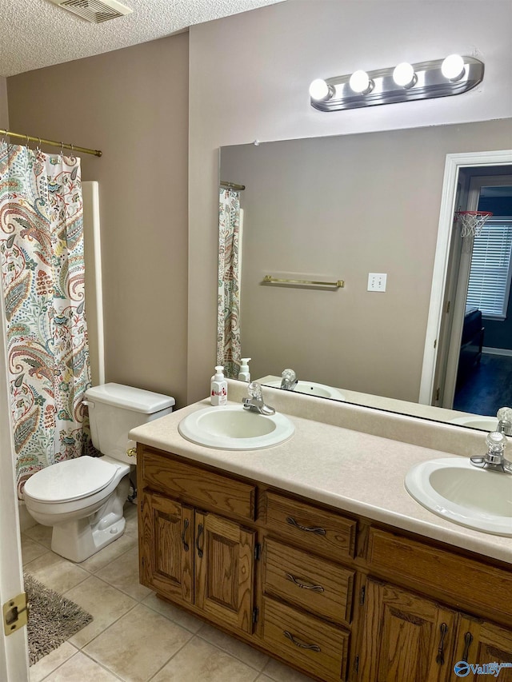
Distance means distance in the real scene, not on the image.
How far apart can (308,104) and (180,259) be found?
951mm

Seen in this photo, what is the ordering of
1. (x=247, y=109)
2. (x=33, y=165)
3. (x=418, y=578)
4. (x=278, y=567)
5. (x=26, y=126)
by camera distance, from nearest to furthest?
(x=418, y=578) → (x=278, y=567) → (x=247, y=109) → (x=33, y=165) → (x=26, y=126)

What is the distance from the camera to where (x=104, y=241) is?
269cm

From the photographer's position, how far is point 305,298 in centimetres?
197

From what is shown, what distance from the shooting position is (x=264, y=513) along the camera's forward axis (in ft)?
5.14

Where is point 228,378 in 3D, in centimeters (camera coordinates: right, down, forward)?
(-13, 18, 222)

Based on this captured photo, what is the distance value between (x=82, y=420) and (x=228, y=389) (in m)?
1.07

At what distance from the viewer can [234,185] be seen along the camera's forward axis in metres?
2.09

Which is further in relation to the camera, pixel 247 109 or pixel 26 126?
pixel 26 126

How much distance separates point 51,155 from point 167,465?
69.1 inches

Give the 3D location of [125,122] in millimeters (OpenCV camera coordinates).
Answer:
(-690, -1151, 2475)

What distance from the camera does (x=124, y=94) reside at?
2.45m

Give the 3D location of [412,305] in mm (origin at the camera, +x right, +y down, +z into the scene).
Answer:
(581, -134, 1743)

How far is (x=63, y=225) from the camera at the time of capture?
101 inches

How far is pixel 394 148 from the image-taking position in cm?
170

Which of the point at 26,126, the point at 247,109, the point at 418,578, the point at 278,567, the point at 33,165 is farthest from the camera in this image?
the point at 26,126

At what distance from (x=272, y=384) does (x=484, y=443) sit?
2.86ft

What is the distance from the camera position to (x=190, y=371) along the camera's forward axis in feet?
7.81

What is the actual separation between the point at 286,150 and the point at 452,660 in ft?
5.95

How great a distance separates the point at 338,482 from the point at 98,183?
6.96ft

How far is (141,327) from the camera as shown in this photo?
2619 mm

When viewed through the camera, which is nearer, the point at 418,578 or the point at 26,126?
the point at 418,578

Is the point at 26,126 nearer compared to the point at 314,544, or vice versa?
the point at 314,544
